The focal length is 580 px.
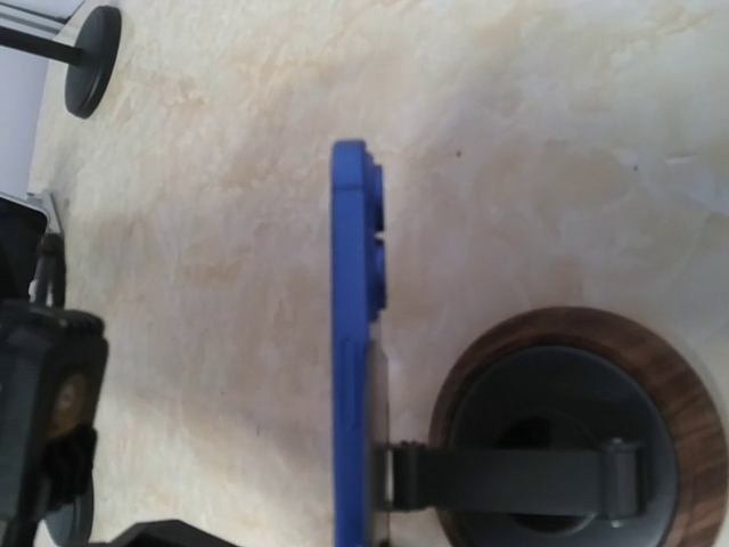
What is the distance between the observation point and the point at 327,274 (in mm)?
247

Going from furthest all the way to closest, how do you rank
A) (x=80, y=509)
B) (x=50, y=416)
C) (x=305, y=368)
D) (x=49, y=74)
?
(x=49, y=74)
(x=80, y=509)
(x=305, y=368)
(x=50, y=416)

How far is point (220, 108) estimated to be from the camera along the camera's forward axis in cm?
33.0

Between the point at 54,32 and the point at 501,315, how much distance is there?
2.616 ft

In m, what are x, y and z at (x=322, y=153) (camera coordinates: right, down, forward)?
(-0.016, -0.054, 0.257)

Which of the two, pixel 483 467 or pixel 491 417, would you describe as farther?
pixel 491 417

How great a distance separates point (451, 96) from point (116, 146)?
34.0 centimetres

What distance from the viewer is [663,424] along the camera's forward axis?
13.2 centimetres

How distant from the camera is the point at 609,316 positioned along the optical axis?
0.507 ft

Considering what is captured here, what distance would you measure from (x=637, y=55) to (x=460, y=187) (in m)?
0.073

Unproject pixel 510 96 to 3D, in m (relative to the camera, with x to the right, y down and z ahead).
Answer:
(0.052, -0.060, 0.189)

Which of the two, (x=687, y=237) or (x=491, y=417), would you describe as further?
(x=491, y=417)

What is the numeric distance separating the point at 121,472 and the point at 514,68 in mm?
366

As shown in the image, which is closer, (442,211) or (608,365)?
(608,365)

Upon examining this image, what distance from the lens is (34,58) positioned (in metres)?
0.726

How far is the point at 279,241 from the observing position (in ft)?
0.899

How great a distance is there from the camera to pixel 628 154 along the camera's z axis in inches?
6.23

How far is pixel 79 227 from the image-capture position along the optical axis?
502 mm

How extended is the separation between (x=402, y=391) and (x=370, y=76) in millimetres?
130

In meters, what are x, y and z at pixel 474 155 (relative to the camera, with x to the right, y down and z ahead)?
(0.040, -0.041, 0.198)

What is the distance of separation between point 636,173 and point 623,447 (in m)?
0.077

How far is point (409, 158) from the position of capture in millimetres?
220

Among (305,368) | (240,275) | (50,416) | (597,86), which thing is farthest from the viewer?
(240,275)
